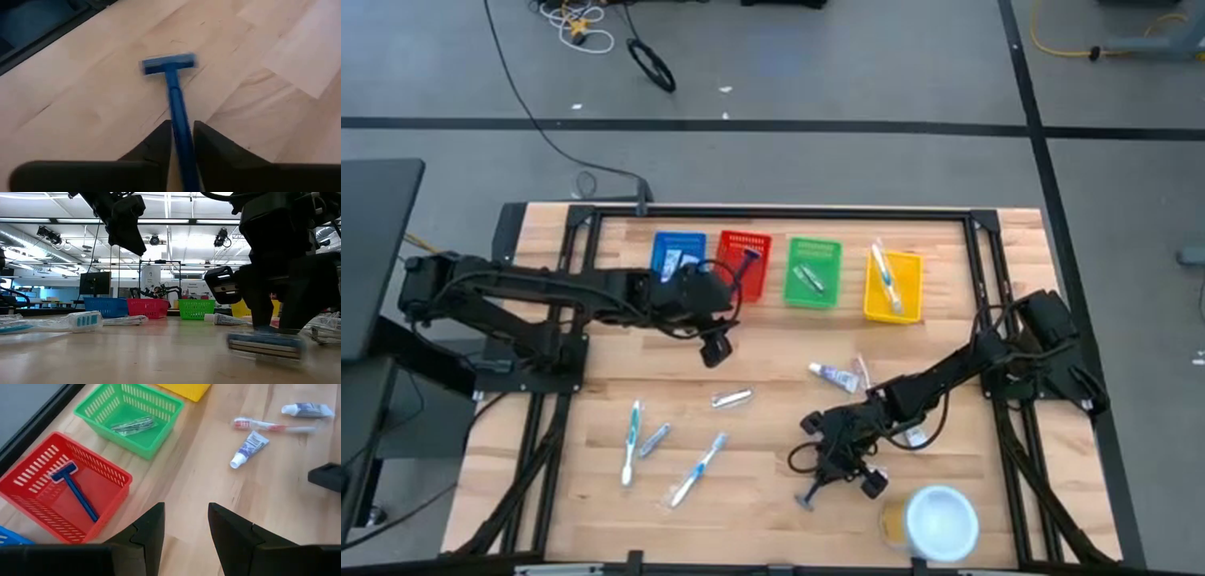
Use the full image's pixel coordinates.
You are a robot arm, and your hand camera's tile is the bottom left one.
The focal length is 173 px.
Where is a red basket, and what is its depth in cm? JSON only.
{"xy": [40, 506], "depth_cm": 25.6}
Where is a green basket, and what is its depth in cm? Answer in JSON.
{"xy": [154, 405], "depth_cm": 32.2}
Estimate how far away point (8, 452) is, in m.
0.290
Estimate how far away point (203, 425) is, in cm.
34.1
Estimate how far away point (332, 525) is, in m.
0.269
